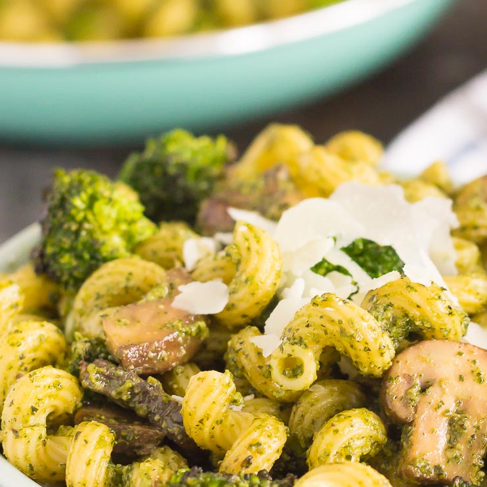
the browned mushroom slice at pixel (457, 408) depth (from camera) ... 34.0 centimetres
